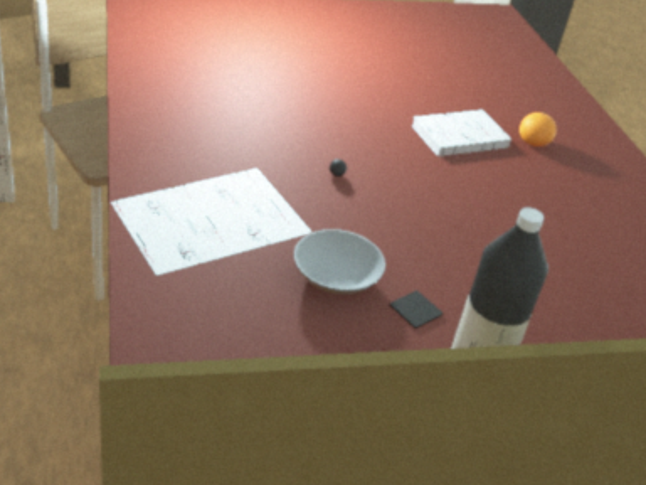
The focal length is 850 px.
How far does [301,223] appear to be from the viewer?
1536 mm

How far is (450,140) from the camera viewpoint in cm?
178.7

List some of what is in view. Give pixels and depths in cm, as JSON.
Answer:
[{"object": "tile", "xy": [416, 309], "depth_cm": 139.6}, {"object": "bowl", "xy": [338, 261], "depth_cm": 146.1}, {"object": "book", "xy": [461, 132], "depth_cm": 182.0}, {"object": "bottle", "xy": [505, 287], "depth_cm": 113.2}]

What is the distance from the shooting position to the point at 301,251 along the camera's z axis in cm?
143.3

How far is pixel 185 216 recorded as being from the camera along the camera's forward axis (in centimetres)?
150.5

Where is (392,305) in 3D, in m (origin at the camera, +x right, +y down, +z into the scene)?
(0.113, 0.102, 1.394)

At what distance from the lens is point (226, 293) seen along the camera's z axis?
4.486ft

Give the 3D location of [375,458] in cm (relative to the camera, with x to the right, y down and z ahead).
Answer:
(6.8, 27.8, 111.8)

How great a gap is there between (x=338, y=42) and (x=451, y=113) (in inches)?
16.18

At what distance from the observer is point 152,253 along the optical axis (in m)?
1.42

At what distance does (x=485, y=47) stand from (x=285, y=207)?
0.93m

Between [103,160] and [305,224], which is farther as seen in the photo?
[103,160]

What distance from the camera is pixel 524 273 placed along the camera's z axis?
112.1 centimetres

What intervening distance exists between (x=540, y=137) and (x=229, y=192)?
2.259 feet

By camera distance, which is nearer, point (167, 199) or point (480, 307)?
point (480, 307)

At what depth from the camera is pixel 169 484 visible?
1066 millimetres

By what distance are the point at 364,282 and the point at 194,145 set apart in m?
0.49

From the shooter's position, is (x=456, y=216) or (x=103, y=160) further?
(x=103, y=160)
